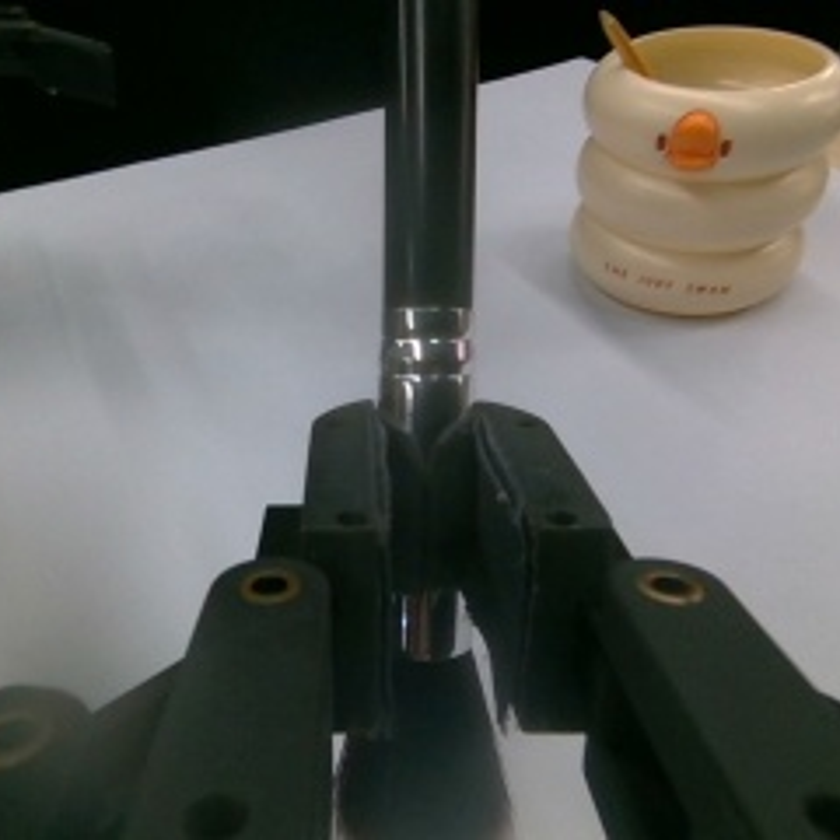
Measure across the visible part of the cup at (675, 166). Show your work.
Physical span ≈ 9.7 cm
Opposite edges: (579, 156), (822, 182)
Span in the image = √((822 - 579)² + (182 - 156)²) = 244 px
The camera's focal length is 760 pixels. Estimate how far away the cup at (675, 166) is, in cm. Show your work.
Distance from the camera = focal length × physical span / span in the image = 760 × 9.7 / 244 = 30.2 cm
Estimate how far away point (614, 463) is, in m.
0.281
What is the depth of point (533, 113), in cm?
53.4
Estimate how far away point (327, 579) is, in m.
0.071
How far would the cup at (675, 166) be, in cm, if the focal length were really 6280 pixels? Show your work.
Distance from the camera = focal length × physical span / span in the image = 6280 × 9.7 / 244 = 249.7 cm
